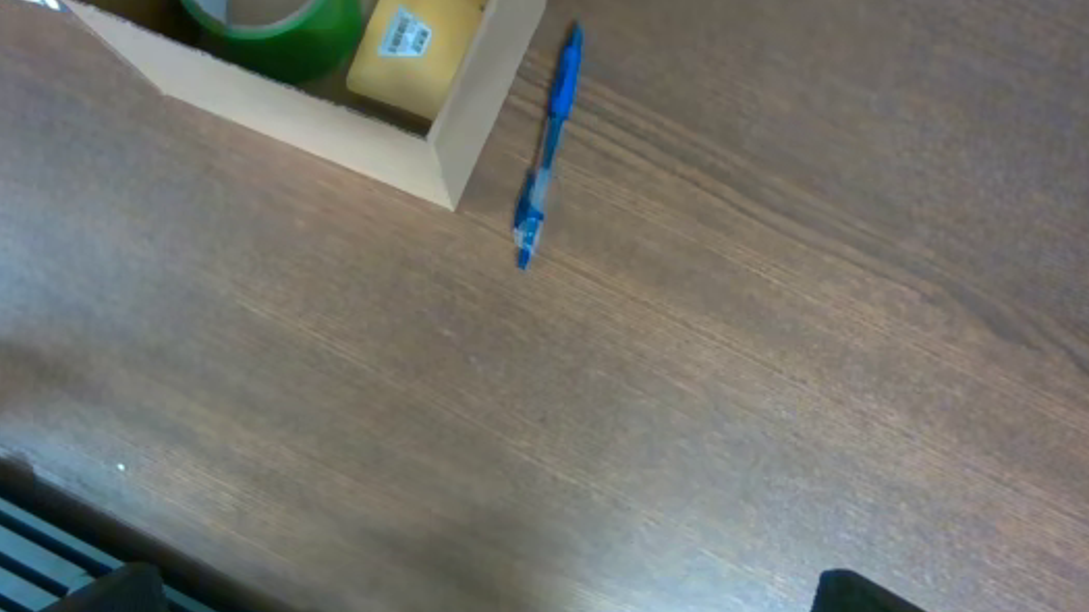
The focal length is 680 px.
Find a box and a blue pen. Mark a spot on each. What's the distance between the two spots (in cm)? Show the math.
Box: pixel (312, 115), depth ≈ 31.6 cm
Blue pen: pixel (546, 146), depth ≈ 38.5 cm
Offset in the image plane ≈ 11.6 cm
Depth offset = 38.5 − 31.6 = 6.9 cm
Straight-line distance = √(offset in the image plane² + depth offset²) = √(11.6² + 6.9²) = 13.5 cm
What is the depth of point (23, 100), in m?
0.404
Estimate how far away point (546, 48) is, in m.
0.392
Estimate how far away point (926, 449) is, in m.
0.367
